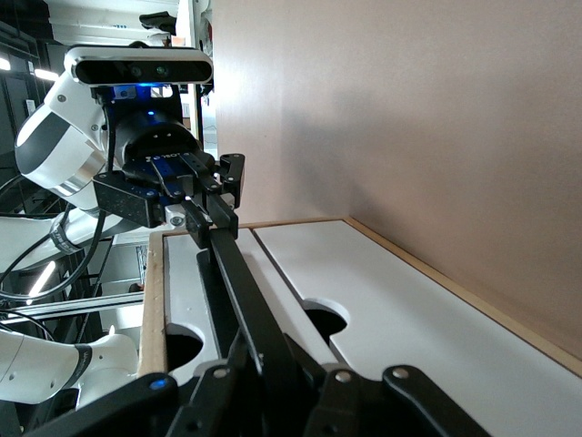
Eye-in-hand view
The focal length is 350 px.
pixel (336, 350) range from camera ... 0.174 metres
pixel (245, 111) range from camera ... 0.813 metres
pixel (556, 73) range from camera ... 0.172 metres
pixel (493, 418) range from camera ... 0.134 metres
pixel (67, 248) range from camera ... 0.495 metres
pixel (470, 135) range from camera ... 0.225 metres
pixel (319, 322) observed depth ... 0.208 metres
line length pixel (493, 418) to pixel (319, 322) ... 0.097 metres
